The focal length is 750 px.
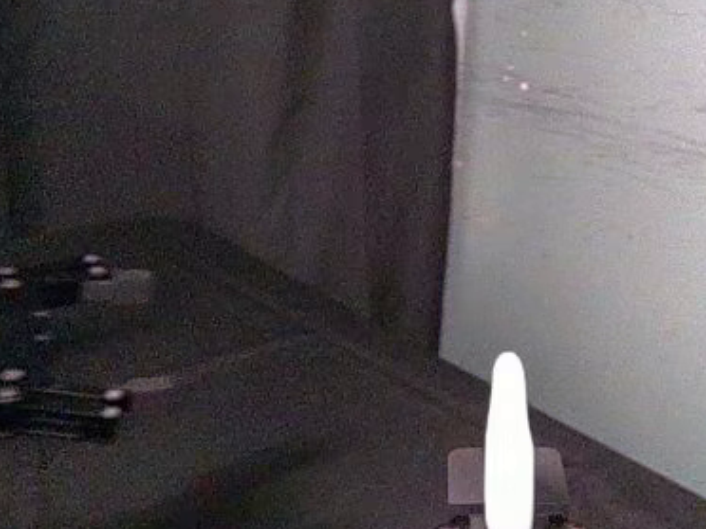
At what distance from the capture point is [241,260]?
2.637 ft

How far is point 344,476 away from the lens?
1.554 ft

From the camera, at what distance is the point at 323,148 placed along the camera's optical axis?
923 millimetres

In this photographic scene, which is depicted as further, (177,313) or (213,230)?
(213,230)

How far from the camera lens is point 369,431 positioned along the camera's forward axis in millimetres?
516

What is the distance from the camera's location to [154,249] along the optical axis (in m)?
0.82

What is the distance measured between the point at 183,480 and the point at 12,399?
0.15 metres

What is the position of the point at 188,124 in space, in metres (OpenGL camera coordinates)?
(-0.186, 0.162, -0.876)

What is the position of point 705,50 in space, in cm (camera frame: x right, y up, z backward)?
(34.1, 20.7, -67.3)

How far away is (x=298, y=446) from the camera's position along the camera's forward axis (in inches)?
19.75

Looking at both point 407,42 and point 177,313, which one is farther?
point 407,42

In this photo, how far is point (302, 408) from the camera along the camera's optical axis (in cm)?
54.0

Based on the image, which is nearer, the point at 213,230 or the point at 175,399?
the point at 175,399

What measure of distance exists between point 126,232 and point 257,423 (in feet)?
1.36

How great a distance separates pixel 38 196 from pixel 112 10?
214 mm

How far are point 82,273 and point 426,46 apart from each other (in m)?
0.57

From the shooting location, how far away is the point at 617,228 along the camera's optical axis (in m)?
0.79

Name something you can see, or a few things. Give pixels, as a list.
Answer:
- spoon (503, 465)
